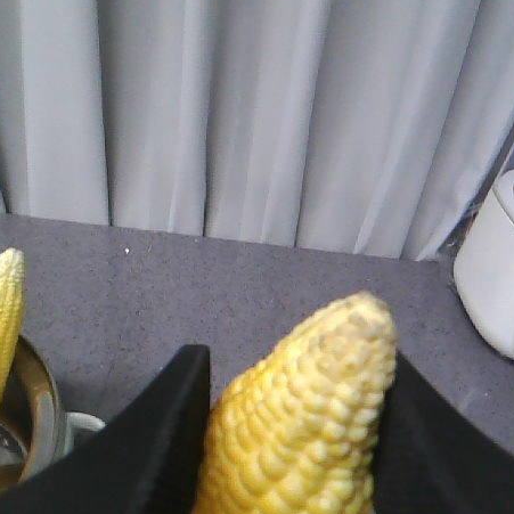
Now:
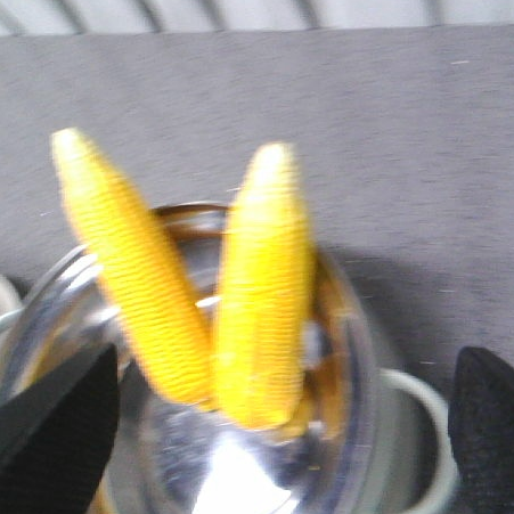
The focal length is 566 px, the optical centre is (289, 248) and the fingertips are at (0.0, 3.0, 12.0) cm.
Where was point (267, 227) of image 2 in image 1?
out of view
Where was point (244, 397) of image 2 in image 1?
out of view
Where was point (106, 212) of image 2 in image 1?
out of view
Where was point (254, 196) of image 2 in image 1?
out of view
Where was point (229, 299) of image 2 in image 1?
out of view
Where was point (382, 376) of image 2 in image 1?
[67, 413]
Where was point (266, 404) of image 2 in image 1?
out of view
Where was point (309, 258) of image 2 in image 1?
[15, 337]
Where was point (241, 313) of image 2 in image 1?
out of view
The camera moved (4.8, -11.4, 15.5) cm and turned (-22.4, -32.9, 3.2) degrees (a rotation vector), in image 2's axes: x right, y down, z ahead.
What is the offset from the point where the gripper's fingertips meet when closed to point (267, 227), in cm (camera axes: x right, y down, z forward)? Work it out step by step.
In image 1: out of view, so can't triangulate
Depth ≈ 27.7 cm
Right of the camera = (x − centre x) × depth / focal length = (267 − 289) × 27.7 / 566 = -1.1 cm
Down from the camera = (y − centre y) × depth / focal length = (227 − 248) × 27.7 / 566 = -1.0 cm
Offset = (right, down, depth) − fingertips = (-1.1, -1.0, 27.7) − (0.0, 3.0, 12.0) = (-1.1, -4.0, 15.7) cm
Would the fingertips close on that exact spot? no
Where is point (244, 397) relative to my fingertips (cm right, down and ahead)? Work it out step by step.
In image 1: out of view, so can't triangulate
Depth ≈ 32.2 cm
Right of the camera = (x − centre x) × depth / focal length = (244 − 289) × 32.2 / 566 = -2.6 cm
Down from the camera = (y − centre y) × depth / focal length = (397 − 248) × 32.2 / 566 = 8.5 cm
Offset = (right, down, depth) − fingertips = (-2.6, 8.5, 32.2) − (0.0, 3.0, 12.0) = (-2.6, 5.5, 20.2) cm
Would the fingertips close on that exact spot? no
